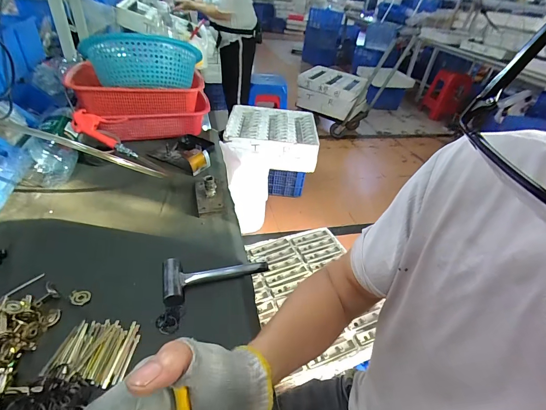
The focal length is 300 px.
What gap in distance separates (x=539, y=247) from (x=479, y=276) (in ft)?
0.154

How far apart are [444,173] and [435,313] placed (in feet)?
0.433

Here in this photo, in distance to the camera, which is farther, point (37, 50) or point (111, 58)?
point (37, 50)

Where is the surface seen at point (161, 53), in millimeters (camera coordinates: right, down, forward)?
(-275, -375, 736)

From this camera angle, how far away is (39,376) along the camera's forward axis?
15.28 inches

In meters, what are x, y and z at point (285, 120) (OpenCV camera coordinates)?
(0.081, -0.560, 1.985)

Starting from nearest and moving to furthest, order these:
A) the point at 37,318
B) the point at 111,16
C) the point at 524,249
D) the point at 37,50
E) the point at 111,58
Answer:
the point at 524,249
the point at 37,318
the point at 111,58
the point at 37,50
the point at 111,16

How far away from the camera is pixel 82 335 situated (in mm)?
428

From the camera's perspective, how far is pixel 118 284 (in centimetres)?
50.2

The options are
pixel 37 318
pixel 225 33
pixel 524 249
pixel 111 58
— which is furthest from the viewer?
pixel 225 33

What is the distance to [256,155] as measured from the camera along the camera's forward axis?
1.504 metres

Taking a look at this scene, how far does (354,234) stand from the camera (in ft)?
5.840

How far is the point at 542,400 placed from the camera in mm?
192

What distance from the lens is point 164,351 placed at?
0.194 metres

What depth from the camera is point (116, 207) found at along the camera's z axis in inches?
25.45

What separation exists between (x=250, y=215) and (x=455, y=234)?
1383mm

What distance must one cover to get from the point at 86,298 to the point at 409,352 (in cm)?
47.3

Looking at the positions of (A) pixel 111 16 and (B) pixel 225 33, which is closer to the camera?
(A) pixel 111 16

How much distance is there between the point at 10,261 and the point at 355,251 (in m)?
0.583

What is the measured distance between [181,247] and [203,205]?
112 mm

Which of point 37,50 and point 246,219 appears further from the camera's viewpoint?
point 246,219

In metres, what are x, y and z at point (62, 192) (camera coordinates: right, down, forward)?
(-0.483, -0.029, 0.684)

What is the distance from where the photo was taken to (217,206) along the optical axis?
0.650 meters
